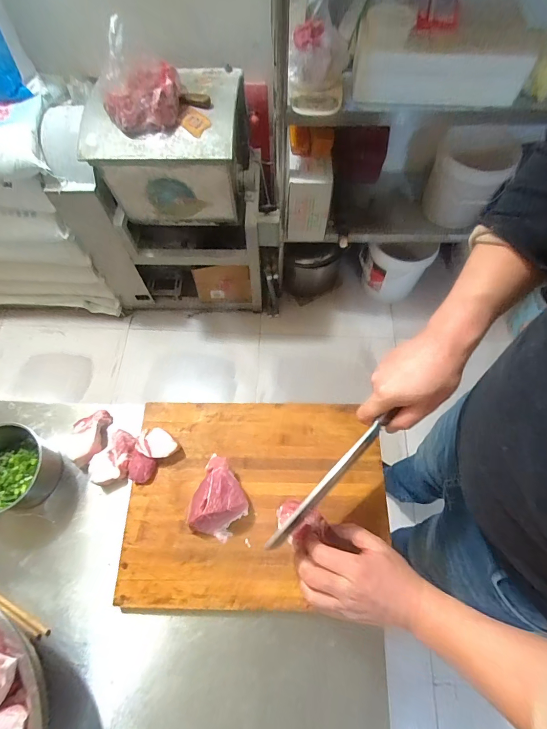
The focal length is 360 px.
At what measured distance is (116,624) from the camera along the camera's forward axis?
505mm

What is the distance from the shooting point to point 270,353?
1.586 m

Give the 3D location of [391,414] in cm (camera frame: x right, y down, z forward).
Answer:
(14.2, 5.9, 43.1)

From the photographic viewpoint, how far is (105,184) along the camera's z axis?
106.4 centimetres

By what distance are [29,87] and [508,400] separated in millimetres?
1382

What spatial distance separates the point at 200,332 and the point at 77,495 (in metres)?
1.080

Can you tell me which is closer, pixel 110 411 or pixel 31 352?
pixel 110 411

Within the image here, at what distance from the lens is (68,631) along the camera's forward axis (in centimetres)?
50.6

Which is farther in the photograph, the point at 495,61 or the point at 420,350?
the point at 495,61

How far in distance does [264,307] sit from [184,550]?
1236mm

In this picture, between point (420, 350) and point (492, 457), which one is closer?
point (492, 457)

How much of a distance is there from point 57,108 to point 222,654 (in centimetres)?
141.1

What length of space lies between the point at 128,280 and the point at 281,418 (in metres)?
1.092

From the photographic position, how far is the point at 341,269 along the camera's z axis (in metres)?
1.627

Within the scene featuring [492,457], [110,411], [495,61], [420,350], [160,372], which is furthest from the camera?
[160,372]

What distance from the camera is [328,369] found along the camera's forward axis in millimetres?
1614

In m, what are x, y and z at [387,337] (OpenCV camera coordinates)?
(0.515, -0.121, 1.621)

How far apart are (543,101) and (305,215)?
0.677 meters

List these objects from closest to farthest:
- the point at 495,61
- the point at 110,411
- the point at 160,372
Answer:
1. the point at 110,411
2. the point at 495,61
3. the point at 160,372

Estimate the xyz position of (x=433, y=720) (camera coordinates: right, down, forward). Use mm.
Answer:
(512, 1140, 1149)

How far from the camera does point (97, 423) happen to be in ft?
1.978

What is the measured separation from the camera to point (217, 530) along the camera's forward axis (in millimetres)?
534

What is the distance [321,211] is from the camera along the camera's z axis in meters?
1.213
